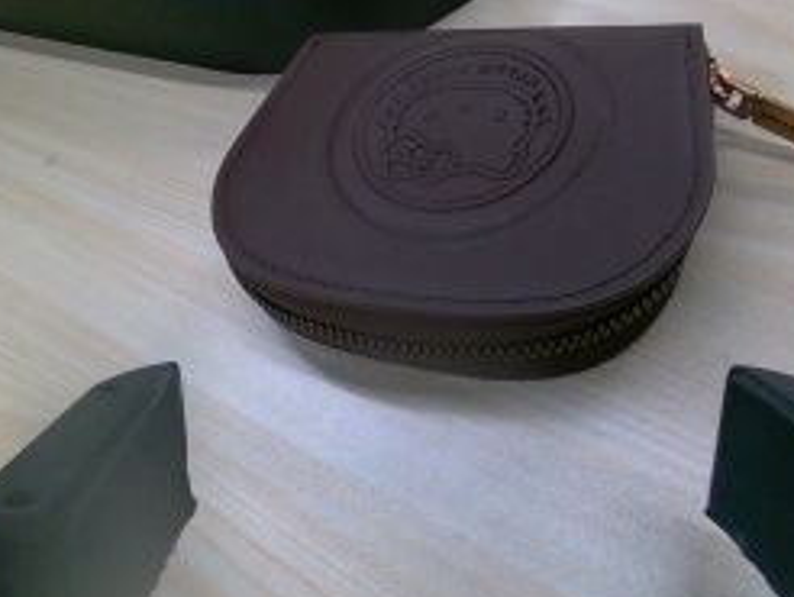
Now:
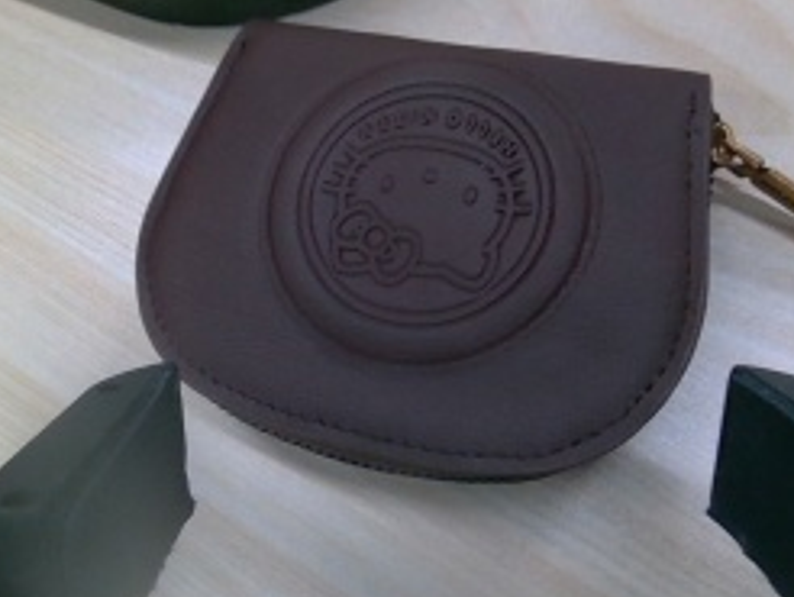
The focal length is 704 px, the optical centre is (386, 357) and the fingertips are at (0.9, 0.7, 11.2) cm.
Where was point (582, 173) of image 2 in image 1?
[596, 90]
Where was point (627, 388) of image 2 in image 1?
[645, 240]
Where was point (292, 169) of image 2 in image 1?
[349, 116]
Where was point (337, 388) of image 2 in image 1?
[381, 263]
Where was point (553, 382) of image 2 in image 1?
[576, 240]
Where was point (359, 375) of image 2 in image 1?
[402, 252]
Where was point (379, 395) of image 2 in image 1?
[419, 264]
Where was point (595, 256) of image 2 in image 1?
[611, 144]
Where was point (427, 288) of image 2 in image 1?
[463, 183]
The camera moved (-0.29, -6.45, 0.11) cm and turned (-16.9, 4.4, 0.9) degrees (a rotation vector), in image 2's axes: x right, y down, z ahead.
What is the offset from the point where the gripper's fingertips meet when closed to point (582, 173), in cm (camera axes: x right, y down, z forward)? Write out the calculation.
Same point in image 1: (596, 90)
Lens distortion: small
Without the rotation = (596, 90) rotated by (16.9, -4.4, -0.9) degrees = (563, -180)
Disparity in y = -180 - 173 = -353 px
Pixels from centre = -180 - 357 = -537 px
Depth = (focal length · move down - pixels from centre · move ahead) / disparity = (704 · (-6.45) - (-537) · 0.11) / (-353) = (-4540.8 - (-59.07)) / (-353) = -4481.73 / (-353) = 12.7 cm
Right of the camera = (x - centre x) · depth / focal length = (582 - 386) · 12.7 / 704 = 3.5 cm
Down from the camera = (y - centre y) · depth / focal length = (173 - 357) · 12.7 / 704 = -3.3 cm
Offset = (right, down, depth) - fingertips = (3.5, -3.3, 12.7) - (0.9, 0.7, 11.2) = (2.6, -4.0, 1.5) cm
If I closed now, would that point be between the fingertips? no
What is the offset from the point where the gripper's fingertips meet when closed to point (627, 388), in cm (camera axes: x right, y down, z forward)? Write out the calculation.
Same point in image 1: (645, 240)
Lens distortion: small
Without the rotation = (645, 240) rotated by (16.9, -4.4, -0.9) degrees = (604, 11)
Disparity in y = 11 - 388 = -377 px
Pixels from centre = 11 - 357 = -346 px
Depth = (focal length · move down - pixels from centre · move ahead) / disparity = (704 · (-6.45) - (-346) · 0.11) / (-377) = (-4540.8 - (-38.06)) / (-377) = -4502.74 / (-377) = 11.9 cm
Right of the camera = (x - centre x) · depth / focal length = (627 - 386) · 11.9 / 704 = 4.1 cm
Down from the camera = (y - centre y) · depth / focal length = (388 - 357) · 11.9 / 704 = 0.5 cm
Offset = (right, down, depth) - fingertips = (4.1, 0.5, 11.9) - (0.9, 0.7, 11.2) = (3.2, -0.2, 0.7) cm
If I closed now, would that point be between the fingertips? maybe
